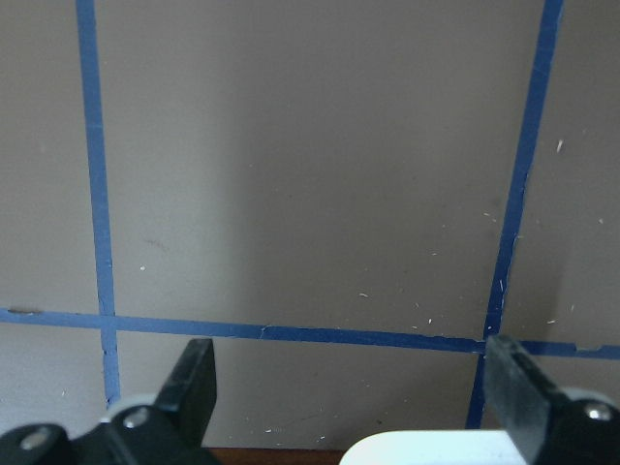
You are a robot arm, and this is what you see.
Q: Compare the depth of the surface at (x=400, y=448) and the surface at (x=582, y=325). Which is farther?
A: the surface at (x=582, y=325)
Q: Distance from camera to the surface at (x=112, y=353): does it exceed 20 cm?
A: yes
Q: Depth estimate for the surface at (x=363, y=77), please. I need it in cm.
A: 24.2 cm
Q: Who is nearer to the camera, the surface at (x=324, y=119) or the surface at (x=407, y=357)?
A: the surface at (x=324, y=119)
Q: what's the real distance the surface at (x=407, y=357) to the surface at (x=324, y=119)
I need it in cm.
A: 15.6 cm
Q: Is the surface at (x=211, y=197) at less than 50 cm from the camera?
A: yes
